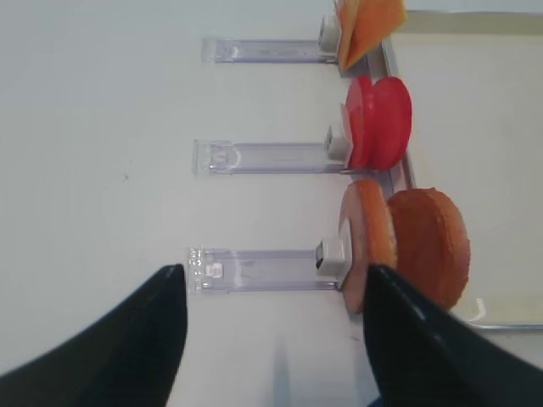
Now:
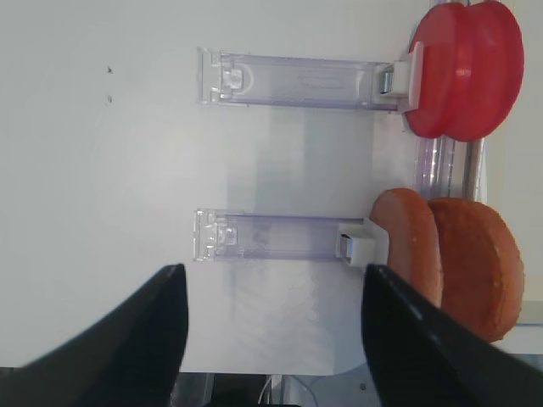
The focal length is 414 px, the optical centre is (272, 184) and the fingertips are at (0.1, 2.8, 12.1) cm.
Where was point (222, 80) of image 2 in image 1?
[212, 158]
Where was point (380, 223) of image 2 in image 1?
[343, 217]
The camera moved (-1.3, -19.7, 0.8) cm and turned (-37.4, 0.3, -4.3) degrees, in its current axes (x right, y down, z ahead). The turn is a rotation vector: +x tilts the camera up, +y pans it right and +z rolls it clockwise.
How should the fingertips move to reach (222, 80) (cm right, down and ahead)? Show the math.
Same point in image 1: (212, 158)
Lens distortion: small
Without the rotation = (212, 158) rotated by (37.4, -0.3, 4.3) degrees = (205, -183)
Parallax in y = -183 - 80 = -263 px
Pixels from centre = -183 - 184 = -367 px
Depth = (focal length · move down - pixels from centre · move ahead) / parallax = (414 · (-19.7) - (-367) · 0.8) / (-263) = (-8155.8 - (-293.6)) / (-263) = -7862.2 / (-263) = 29.9 cm
Right of the camera = (x - centre x) · depth / focal length = (222 - 272) · 29.9 / 414 = -3.6 cm
Down from the camera = (y - centre y) · depth / focal length = (80 - 184) · 29.9 / 414 = -7.5 cm
Offset = (right, down, depth) - fingertips = (-3.6, -7.5, 29.9) - (0.1, 2.8, 12.1) = (-3.7, -10.3, 17.8) cm
Would closing now pinch that exact spot? no
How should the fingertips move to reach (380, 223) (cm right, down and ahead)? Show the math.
Same point in image 1: (343, 217)
Lens distortion: small
Without the rotation = (343, 217) rotated by (37.4, -0.3, 4.3) degrees = (362, -76)
Parallax in y = -76 - 223 = -299 px
Pixels from centre = -76 - 184 = -260 px
Depth = (focal length · move down - pixels from centre · move ahead) / parallax = (414 · (-19.7) - (-260) · 0.8) / (-299) = (-8155.8 - (-208)) / (-299) = -7947.8 / (-299) = 26.6 cm
Right of the camera = (x - centre x) · depth / focal length = (380 - 272) · 26.6 / 414 = 6.9 cm
Down from the camera = (y - centre y) · depth / focal length = (223 - 184) · 26.6 / 414 = 2.5 cm
Offset = (right, down, depth) - fingertips = (6.9, 2.5, 26.6) - (0.1, 2.8, 12.1) = (6.8, -0.3, 14.5) cm
Would closing now pinch that exact spot? no
